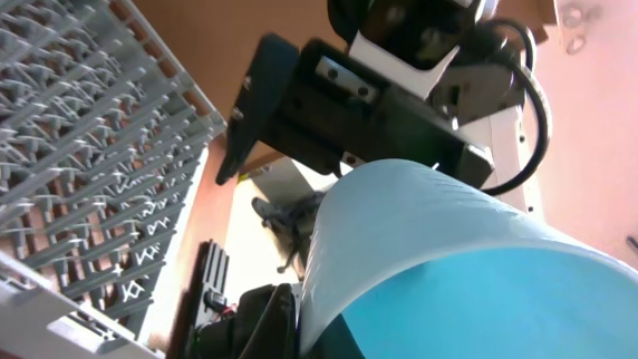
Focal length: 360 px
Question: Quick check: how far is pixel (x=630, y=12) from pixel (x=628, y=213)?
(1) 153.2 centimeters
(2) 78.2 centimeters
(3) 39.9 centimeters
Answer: (1)

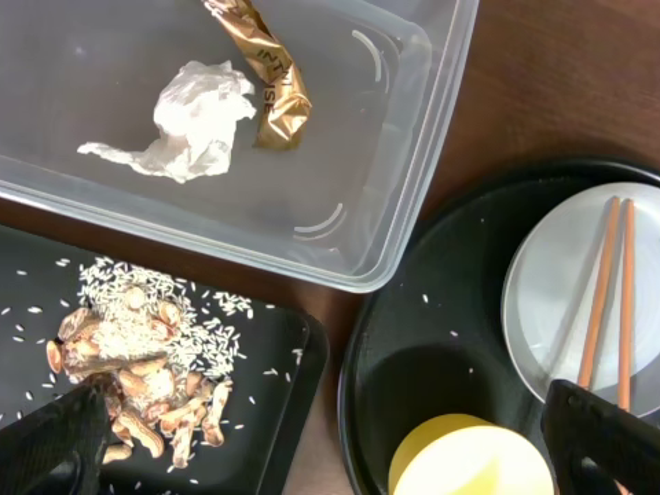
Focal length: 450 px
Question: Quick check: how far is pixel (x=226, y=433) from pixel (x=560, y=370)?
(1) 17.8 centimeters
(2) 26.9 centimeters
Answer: (2)

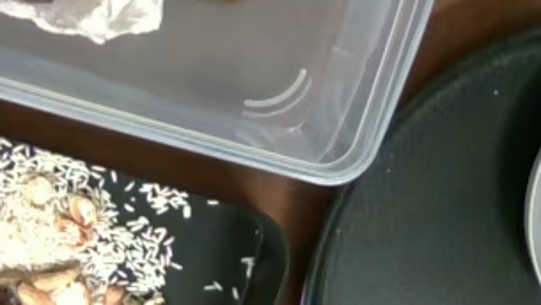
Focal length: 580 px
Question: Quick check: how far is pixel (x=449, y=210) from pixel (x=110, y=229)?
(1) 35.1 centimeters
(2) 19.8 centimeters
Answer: (2)

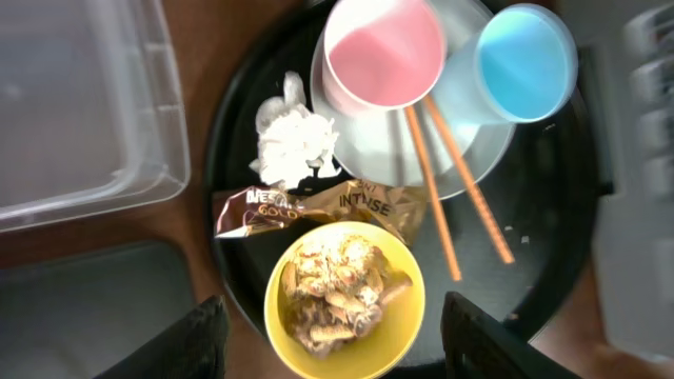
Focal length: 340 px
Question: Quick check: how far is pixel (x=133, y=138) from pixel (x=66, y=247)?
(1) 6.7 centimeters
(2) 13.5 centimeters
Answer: (2)

